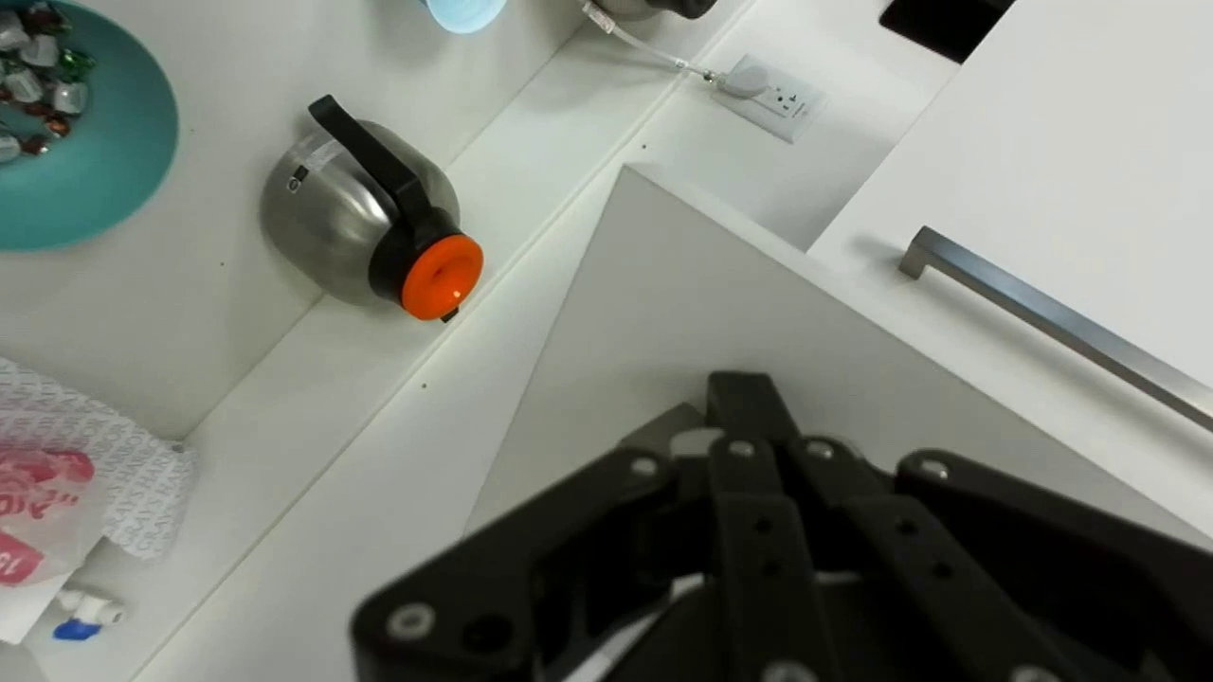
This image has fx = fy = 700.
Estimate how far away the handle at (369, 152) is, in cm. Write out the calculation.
Real size: about 13.0 cm
Edges: (324, 97), (423, 217)
Apparent size = sqrt((423 - 324)^2 + (217 - 97)^2) = 156 px
Depth = focal length * real size / apparent size = 700 * 13.0 / 156 = 58.3 cm
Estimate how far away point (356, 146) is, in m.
0.570
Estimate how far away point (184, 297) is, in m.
0.656
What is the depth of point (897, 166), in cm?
42.7
